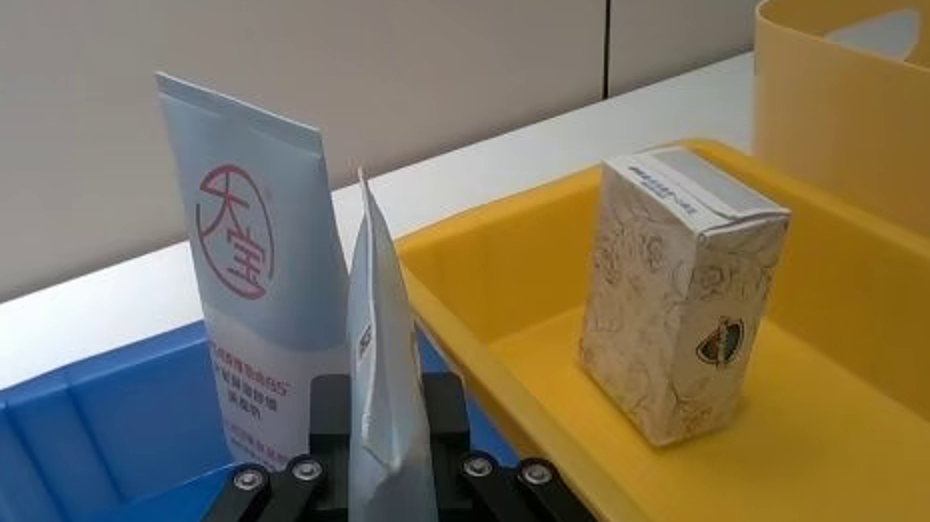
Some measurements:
How long is it, the beige carton at pixel 687,235? A rough figure will do. Don't use digits.
Answer:
Four inches
Estimate the distance from the camera to the blue bin at pixel 65,485. A rough figure will do. Don't use digits.
Answer:
Twelve inches
Ranking the beige carton at pixel 687,235 and the tall yellow plastic tub at pixel 891,131 by distance from the camera, which comes out farther?
Answer:
The tall yellow plastic tub
